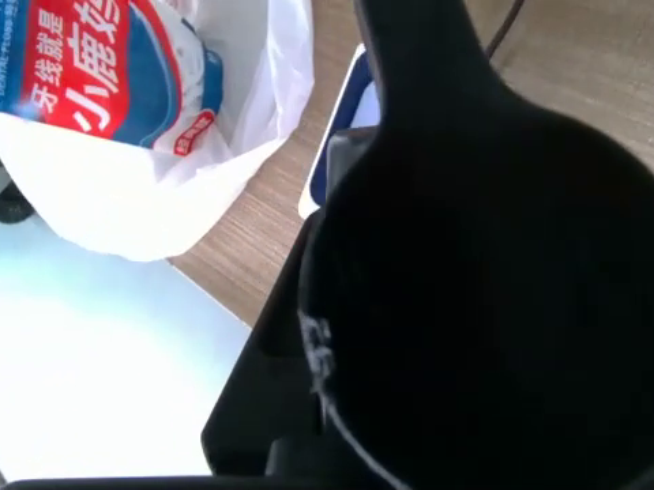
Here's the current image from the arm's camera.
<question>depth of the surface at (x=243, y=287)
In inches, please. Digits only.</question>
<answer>13.3</answer>
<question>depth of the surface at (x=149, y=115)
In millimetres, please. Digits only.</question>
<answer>323</answer>
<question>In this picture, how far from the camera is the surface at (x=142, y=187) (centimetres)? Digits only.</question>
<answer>33.3</answer>
